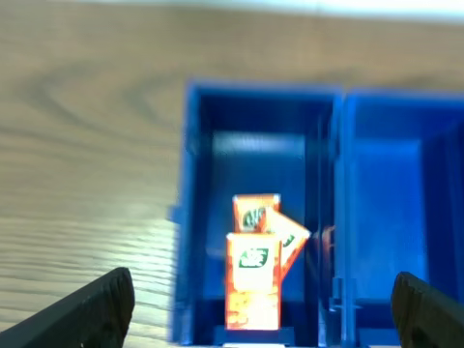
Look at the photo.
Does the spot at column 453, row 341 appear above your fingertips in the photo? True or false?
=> false
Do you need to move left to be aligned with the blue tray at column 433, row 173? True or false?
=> false
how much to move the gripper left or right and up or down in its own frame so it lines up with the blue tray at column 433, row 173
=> 0.133 meters right, 0.037 meters down
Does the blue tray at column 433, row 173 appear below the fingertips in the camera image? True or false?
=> false
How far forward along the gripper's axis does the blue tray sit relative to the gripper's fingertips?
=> 0.164 meters
